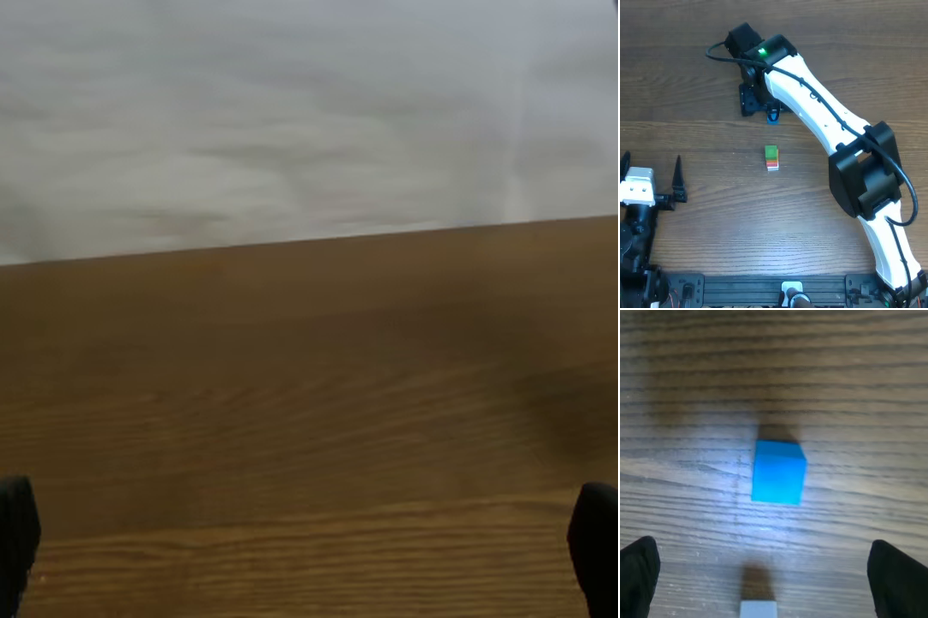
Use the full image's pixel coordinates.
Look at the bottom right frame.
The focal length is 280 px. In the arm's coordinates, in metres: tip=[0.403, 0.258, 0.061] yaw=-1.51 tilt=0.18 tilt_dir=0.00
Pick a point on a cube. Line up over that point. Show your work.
Cube: pixel (776, 471)
Where the gripper would land: (762, 498)
Offset right in the image ≈ 0.007 m
Offset up in the image ≈ 0.015 m
Image right, in the arm's axes = (cos(yaw), sin(yaw)) = (cos(-1.51), sin(-1.51)) = (0.061, -0.998)
Image up, in the arm's axes = (-sin(yaw), cos(yaw)) = (0.998, 0.061)
Move = offset right · image right + offset up · image up = 0.007 · (0.061, -0.998) + 0.015 · (0.998, 0.061) = (0.015, -0.006) m
Target = tip + move = (0.403, 0.258) + (0.015, -0.006) = (0.418, 0.252) m
Distance to move = √(0.015² + (-0.006)²) = 0.016 m
Lined up before the move (within 0.02 m)? 0.016 < 0.02, so yes
